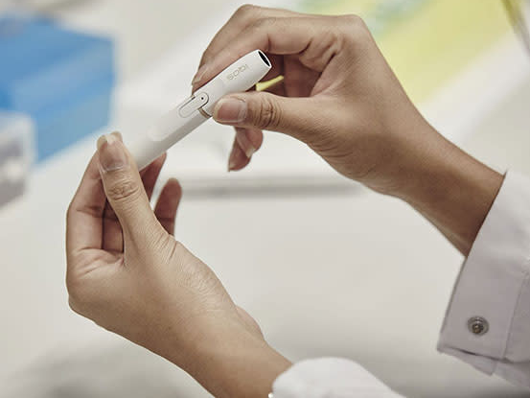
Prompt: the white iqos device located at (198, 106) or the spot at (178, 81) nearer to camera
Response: the white iqos device located at (198, 106)

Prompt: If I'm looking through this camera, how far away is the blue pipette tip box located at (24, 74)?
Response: 0.937 m

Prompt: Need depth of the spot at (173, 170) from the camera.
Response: 0.912 m

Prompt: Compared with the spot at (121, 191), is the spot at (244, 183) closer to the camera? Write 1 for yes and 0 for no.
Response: 0

